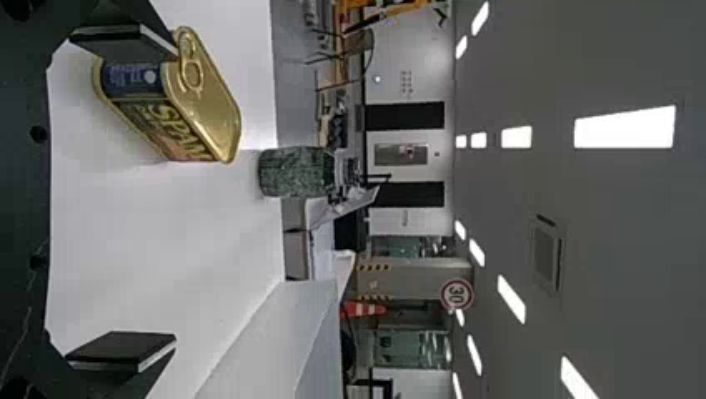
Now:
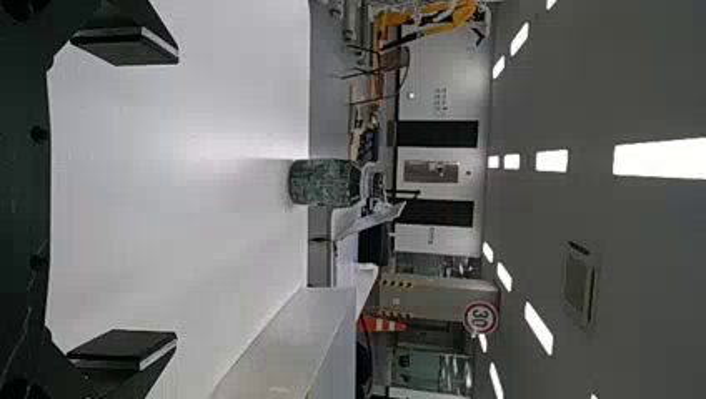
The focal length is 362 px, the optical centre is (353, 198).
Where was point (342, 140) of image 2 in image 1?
[310, 127]
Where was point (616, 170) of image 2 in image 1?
[577, 143]
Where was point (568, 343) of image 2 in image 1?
[540, 311]
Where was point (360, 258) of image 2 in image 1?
[337, 245]
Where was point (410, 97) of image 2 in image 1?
[376, 80]
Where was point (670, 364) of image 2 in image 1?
[630, 322]
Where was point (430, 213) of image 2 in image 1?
[402, 196]
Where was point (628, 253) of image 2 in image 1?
[591, 222]
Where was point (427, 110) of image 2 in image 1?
[393, 93]
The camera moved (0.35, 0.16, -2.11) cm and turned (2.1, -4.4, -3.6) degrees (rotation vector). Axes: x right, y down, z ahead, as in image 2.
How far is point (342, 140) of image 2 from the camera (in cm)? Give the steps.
Match in image 1: (310, 127)
Lens distortion: small
Corrected for the turn = (310, 127) rotated by (-2.1, 4.4, 3.6) degrees = (342, 139)
Parallax in y = 139 - 140 = -1 px, too small to triangulate
Depth: about 452.8 cm
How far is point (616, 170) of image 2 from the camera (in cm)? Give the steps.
Match in image 1: (577, 143)
Lens distortion: small
Corrected for the turn = (577, 143) rotated by (-2.1, 4.4, 3.6) degrees = (619, 170)
Parallax in x = 619 - 616 = 3 px, too small to triangulate
Depth: about 320.9 cm
